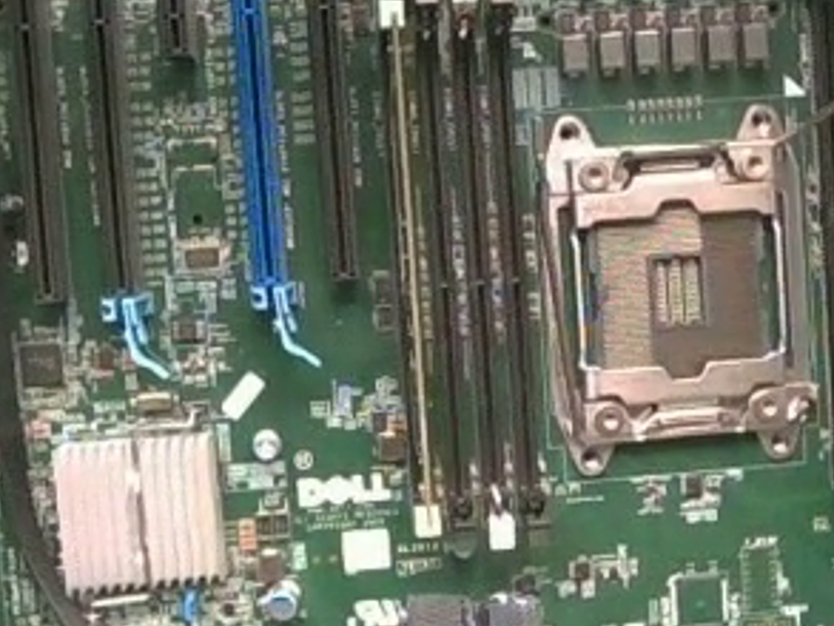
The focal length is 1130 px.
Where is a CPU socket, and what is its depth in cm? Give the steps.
Position in the image: (678, 246)
Endpoints: (666, 144), (687, 436)
Size in pixels = √((687 − 666)² + (436 − 144)²) = 293 px
Physical size ≈ 8.5 cm
Depth = focal length × physical size ÷ size in pixels = 1130 × 8.5 ÷ 293 = 32.8 cm
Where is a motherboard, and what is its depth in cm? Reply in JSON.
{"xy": [482, 257], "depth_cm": 32.1}
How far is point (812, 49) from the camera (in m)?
0.326
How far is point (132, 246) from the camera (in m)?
0.313
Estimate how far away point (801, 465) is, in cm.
33.1
